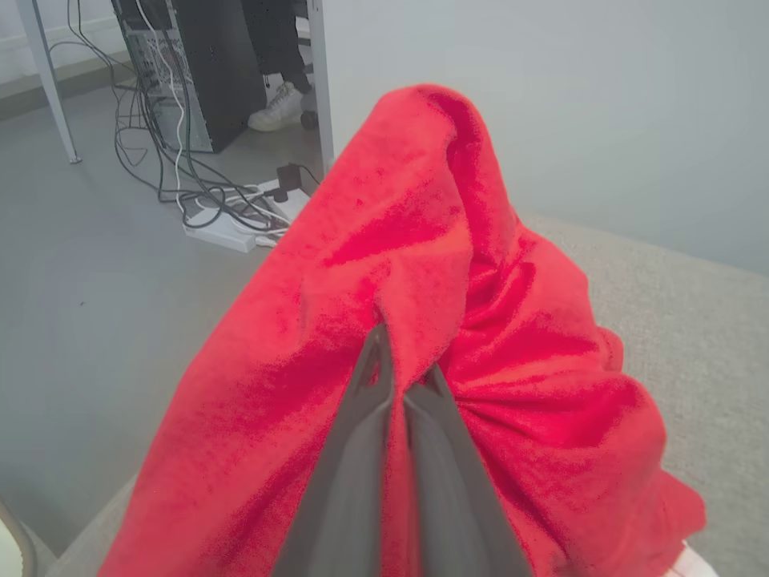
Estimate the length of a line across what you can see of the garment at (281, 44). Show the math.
Physical span ≈ 17.7 cm
Edge pixels: (255, 50), (297, 41)
Apparent span = √((297 - 255)² + (50 - 41)²) = 43 px
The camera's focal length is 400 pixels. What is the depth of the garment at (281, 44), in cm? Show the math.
Depth = focal length × physical span / apparent span = 400 × 17.7 / 43 = 164.7 cm
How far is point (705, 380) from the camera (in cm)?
21.3
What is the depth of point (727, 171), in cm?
48.3
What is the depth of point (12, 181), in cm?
122.3
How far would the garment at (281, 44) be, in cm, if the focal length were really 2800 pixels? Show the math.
Depth = focal length × physical span / apparent span = 2800 × 17.7 / 43 = 1152.6 cm
